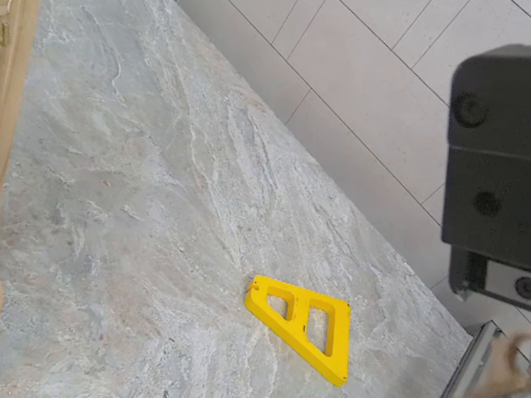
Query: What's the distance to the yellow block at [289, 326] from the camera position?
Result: 51 cm
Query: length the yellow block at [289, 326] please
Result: 12 cm
